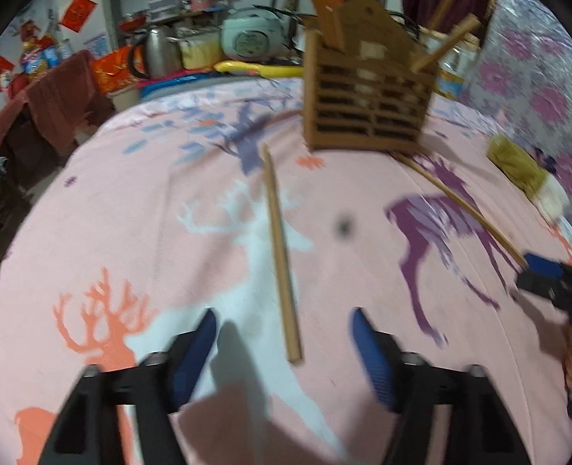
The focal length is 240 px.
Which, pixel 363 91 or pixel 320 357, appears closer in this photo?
pixel 320 357

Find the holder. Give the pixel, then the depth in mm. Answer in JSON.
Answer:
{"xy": [369, 103], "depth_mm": 218}

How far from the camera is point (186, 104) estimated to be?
37.5 cm

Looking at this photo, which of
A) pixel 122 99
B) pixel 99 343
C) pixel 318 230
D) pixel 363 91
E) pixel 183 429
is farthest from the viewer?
pixel 122 99

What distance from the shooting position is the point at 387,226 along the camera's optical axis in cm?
18.2

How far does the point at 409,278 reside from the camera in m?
0.151

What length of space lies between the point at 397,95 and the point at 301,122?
0.140 meters

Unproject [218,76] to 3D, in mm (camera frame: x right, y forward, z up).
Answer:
(-210, 613, 496)

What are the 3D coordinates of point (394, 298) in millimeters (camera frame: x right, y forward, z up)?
(72, 140, -42)

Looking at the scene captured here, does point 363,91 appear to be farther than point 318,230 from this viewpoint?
Yes

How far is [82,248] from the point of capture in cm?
15.6

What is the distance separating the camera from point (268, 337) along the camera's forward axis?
12.3cm

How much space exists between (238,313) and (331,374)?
0.209 feet

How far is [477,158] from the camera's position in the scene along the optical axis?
0.978 ft

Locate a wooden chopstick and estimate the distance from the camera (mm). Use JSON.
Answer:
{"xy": [280, 251], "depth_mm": 161}

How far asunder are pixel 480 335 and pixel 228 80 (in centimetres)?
73.3

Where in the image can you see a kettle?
[156, 57]

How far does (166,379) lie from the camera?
0.062 m

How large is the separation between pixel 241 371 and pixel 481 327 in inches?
6.71

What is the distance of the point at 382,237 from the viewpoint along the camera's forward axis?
174mm
